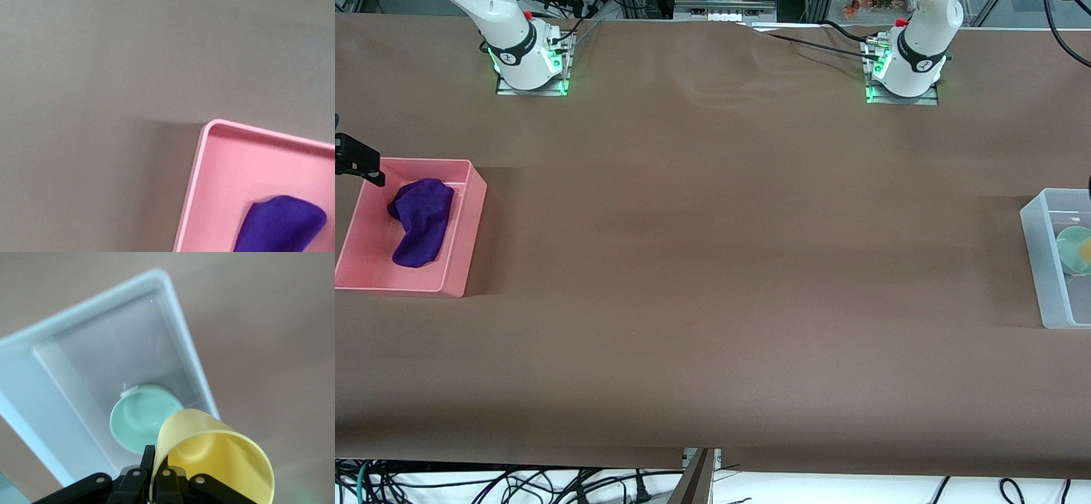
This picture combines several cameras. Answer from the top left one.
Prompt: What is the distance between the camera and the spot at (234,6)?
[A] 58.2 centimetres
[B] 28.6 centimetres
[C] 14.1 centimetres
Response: A

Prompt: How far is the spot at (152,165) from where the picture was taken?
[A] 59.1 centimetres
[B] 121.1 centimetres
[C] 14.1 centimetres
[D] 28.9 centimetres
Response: A

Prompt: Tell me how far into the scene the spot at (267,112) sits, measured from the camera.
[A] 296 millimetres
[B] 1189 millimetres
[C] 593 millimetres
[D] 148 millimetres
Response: C

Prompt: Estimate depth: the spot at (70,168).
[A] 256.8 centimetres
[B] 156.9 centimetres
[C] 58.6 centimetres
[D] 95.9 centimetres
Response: C

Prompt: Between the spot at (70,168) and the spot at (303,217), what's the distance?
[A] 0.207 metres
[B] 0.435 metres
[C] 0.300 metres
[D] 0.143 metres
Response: C

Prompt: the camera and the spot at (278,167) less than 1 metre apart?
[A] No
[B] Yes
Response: B

